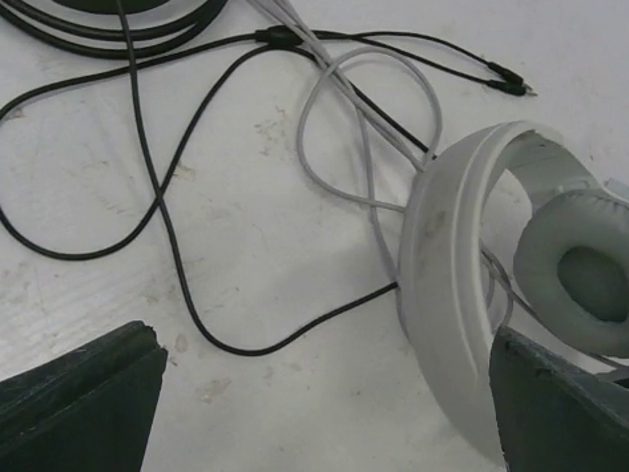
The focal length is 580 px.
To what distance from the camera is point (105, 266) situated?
0.331m

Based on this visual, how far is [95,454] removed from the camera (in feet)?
0.360

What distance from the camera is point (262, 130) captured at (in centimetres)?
38.9

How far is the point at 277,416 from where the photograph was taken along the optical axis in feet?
1.117

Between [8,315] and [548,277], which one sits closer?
[8,315]

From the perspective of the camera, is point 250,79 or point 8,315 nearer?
point 8,315

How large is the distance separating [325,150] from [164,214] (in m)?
0.120

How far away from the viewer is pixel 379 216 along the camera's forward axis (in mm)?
403

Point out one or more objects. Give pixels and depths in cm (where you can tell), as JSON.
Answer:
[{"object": "black cable", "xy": [83, 257]}, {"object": "white-grey headset", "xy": [440, 251], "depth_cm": 23.6}, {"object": "plug", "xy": [511, 79], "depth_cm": 47.8}]

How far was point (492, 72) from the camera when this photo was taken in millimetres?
477

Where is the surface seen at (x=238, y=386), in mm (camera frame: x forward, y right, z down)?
(338, -45, 89)

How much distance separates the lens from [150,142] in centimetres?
36.0

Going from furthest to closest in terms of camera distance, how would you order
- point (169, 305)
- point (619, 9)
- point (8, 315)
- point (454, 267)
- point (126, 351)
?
point (619, 9), point (169, 305), point (8, 315), point (454, 267), point (126, 351)

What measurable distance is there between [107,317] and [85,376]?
0.229m

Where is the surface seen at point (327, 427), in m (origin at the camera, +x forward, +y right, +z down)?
(0.349, 0.008, 0.118)

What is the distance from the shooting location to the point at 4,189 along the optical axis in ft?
1.062

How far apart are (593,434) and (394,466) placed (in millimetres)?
299

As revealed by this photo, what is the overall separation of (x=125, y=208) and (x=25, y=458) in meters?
0.270
